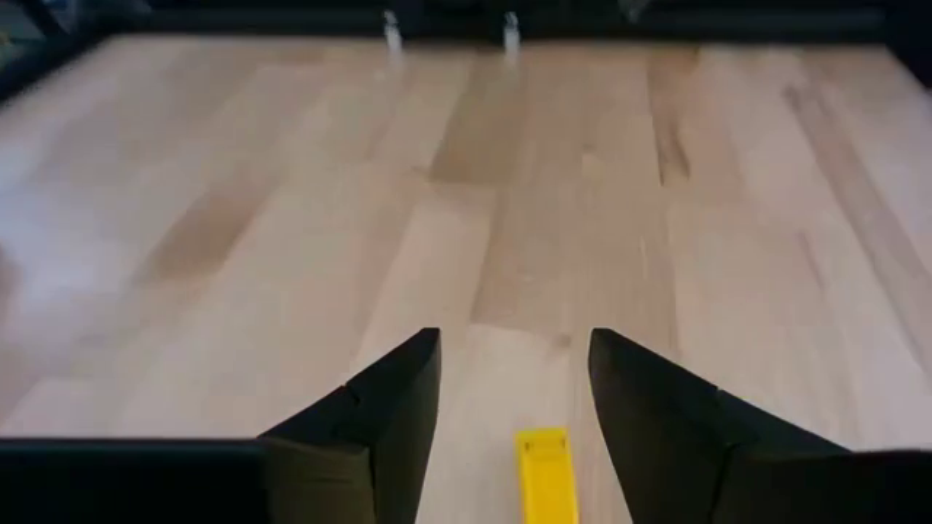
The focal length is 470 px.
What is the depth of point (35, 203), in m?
0.300
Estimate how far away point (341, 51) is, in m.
0.423
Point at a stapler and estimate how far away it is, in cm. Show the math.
Location: (543, 473)
Edges: (519, 479), (574, 473)
Size in pixels = √((574 - 519)² + (479 - 473)²) = 55 px
Real size ≈ 1.8 cm
Distance from the camera = focal length · real size / size in pixels = 470 · 1.8 / 55 = 15.4 cm
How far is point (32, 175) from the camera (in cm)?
32.0
